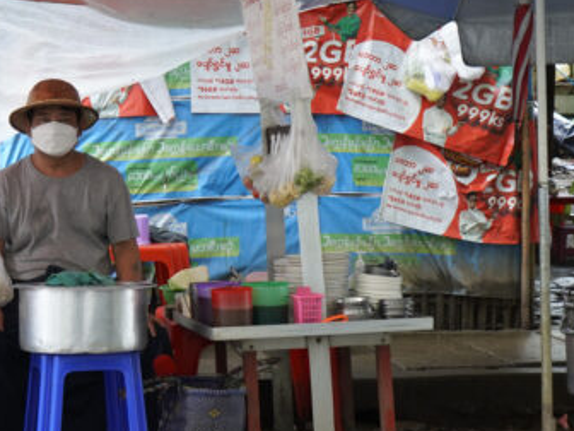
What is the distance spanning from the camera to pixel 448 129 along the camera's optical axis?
8.42 meters

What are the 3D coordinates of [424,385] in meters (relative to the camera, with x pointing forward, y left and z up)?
(6.73, -0.79, -0.99)

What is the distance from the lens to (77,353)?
171 inches

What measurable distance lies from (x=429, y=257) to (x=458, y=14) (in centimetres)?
239

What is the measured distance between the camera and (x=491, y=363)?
288 inches

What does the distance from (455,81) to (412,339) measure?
1.91 m

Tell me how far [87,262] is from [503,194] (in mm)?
4460

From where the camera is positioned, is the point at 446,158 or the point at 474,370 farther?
the point at 446,158

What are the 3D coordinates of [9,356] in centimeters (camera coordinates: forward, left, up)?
(484, 121, -62)

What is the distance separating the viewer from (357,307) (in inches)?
193

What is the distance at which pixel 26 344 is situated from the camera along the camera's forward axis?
4410 mm

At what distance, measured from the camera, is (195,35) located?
5.78 meters

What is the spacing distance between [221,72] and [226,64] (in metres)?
0.07

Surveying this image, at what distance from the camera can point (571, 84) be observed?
2185 cm

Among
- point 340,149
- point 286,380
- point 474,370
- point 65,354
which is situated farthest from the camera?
point 340,149

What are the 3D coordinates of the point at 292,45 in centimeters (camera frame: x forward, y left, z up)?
(480, -2, 72)

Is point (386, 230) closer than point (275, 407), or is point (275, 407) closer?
point (275, 407)

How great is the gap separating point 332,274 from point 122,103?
3.21 metres

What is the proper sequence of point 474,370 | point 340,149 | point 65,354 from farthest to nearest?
point 340,149, point 474,370, point 65,354

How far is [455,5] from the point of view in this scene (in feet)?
22.0

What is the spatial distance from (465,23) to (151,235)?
253 cm

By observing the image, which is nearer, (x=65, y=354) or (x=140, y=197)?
(x=65, y=354)

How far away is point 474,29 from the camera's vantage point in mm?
6806
